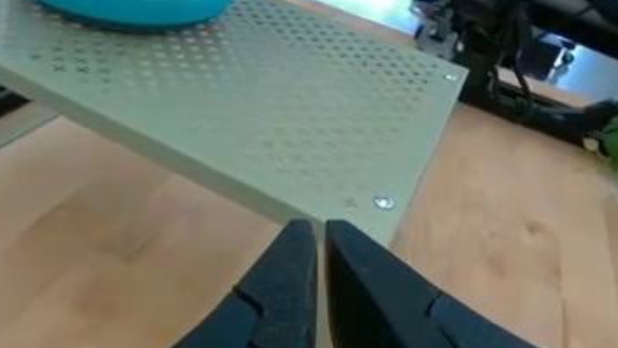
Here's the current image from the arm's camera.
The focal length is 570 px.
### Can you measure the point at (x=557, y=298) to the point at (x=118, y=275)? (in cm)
That's roughly 34.8 centimeters.

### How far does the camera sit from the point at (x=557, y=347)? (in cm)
It's roughly 43.7 centimeters from the lens.

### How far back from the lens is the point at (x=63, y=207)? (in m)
Roughly 0.414 meters.

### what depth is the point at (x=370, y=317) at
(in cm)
Looks like 7.7 centimeters.

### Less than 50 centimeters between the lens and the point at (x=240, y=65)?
yes

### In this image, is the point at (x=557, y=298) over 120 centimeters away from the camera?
no

